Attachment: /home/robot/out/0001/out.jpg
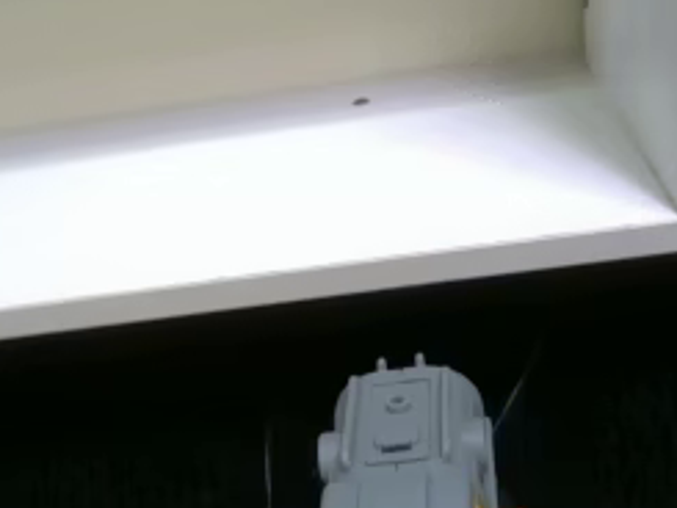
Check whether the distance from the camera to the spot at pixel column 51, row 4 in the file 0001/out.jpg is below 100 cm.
Yes.
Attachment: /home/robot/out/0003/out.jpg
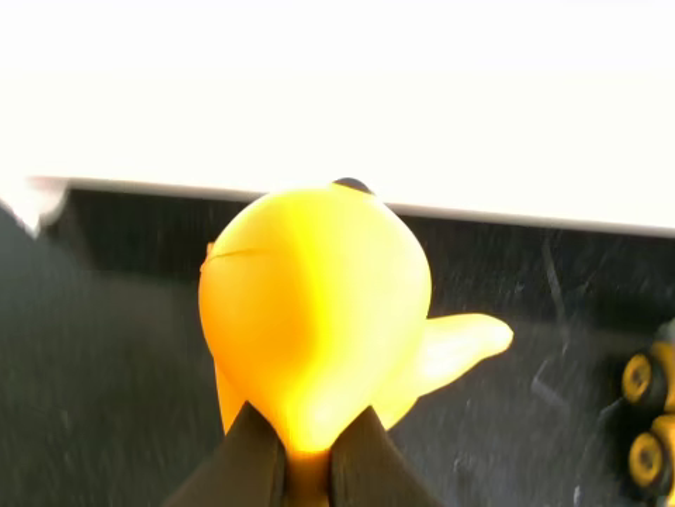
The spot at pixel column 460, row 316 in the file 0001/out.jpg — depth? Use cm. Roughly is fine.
The spot at pixel column 460, row 316 in the file 0001/out.jpg has a depth from the camera of 43 cm.
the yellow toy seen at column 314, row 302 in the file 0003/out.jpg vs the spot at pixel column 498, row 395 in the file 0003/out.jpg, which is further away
Between the spot at pixel column 498, row 395 in the file 0003/out.jpg and the yellow toy seen at column 314, row 302 in the file 0003/out.jpg, the one that lies farther from the camera is the spot at pixel column 498, row 395 in the file 0003/out.jpg.
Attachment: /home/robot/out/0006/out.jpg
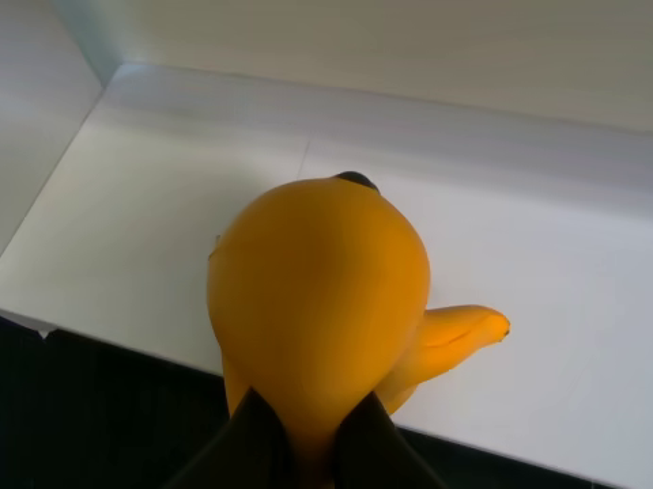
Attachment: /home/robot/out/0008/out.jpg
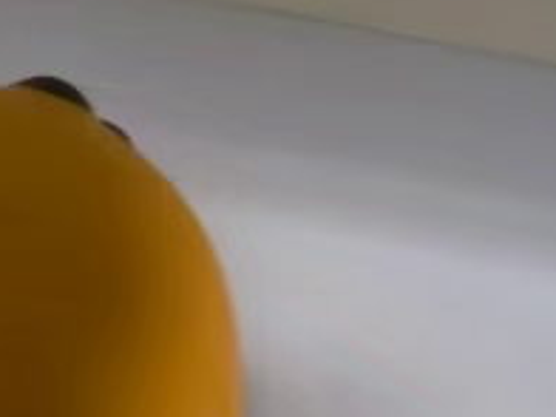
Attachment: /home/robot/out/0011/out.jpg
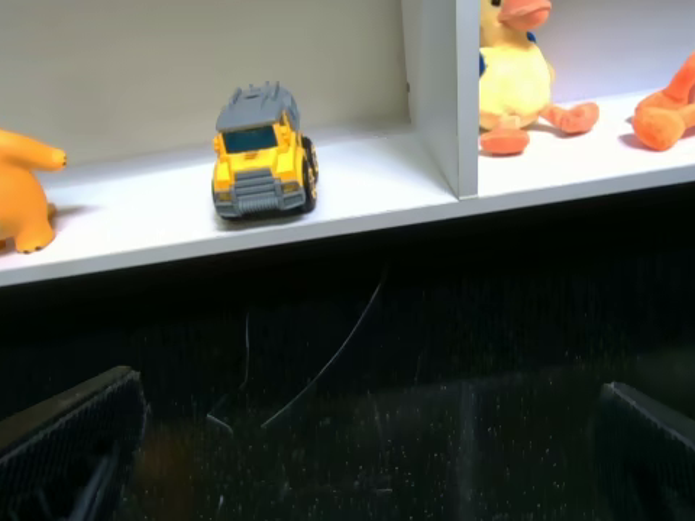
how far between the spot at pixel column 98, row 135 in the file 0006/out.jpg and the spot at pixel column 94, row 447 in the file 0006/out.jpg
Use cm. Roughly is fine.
From the spot at pixel column 98, row 135 in the file 0006/out.jpg to the spot at pixel column 94, row 447 in the file 0006/out.jpg it is 21 cm.
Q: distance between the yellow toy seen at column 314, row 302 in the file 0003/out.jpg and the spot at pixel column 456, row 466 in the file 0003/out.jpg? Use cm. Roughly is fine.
From the yellow toy seen at column 314, row 302 in the file 0003/out.jpg to the spot at pixel column 456, row 466 in the file 0003/out.jpg it is 23 cm.
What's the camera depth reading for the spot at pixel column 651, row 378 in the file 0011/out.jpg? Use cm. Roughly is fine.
Relative to the camera, the spot at pixel column 651, row 378 in the file 0011/out.jpg sits at a depth of 27 cm.
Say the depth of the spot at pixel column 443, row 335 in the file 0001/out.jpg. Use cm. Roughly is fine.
From where the picture was taken, the spot at pixel column 443, row 335 in the file 0001/out.jpg is about 42 cm away.
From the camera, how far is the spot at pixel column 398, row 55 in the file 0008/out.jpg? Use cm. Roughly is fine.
The estimated depth of the spot at pixel column 398, row 55 in the file 0008/out.jpg from the camera is 26 cm.
